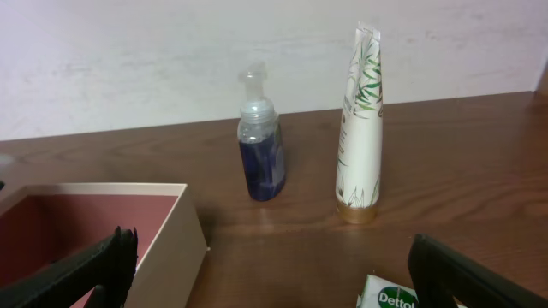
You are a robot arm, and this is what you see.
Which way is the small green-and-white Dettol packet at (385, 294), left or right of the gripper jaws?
For the small green-and-white Dettol packet at (385, 294), it's right.
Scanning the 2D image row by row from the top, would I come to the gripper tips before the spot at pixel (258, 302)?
Yes.
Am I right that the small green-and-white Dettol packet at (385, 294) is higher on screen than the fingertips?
No.
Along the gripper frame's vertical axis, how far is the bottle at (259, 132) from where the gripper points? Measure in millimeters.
The up/down offset of the bottle at (259, 132) from the tool axis, in the gripper's frame, is 42 mm down.
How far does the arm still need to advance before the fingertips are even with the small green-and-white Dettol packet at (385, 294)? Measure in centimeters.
Looks like 7.9 cm.
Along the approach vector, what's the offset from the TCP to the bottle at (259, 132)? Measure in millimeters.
Around 235 mm forward.
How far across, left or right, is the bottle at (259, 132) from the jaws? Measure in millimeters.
From here, 15 mm to the left.
